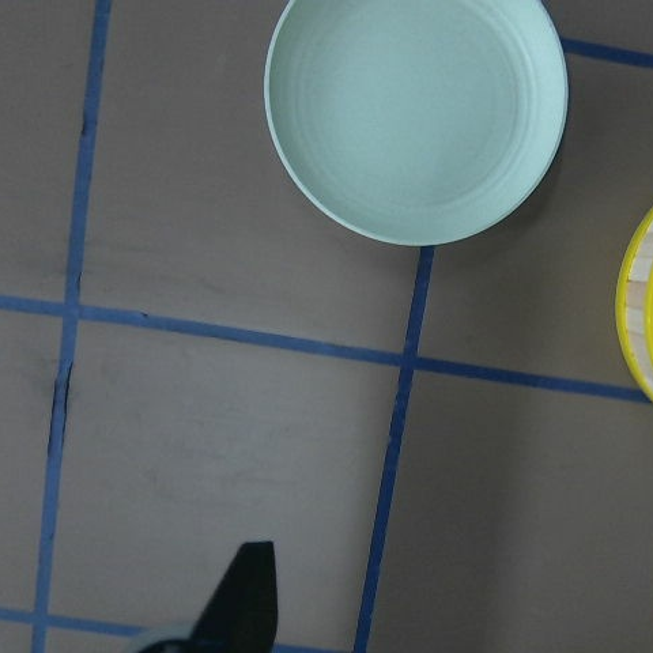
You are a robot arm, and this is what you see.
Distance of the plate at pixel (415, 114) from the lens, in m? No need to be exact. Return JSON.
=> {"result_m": 0.43}
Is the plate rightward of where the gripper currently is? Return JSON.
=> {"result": false}
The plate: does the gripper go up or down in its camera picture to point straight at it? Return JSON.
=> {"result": "up"}
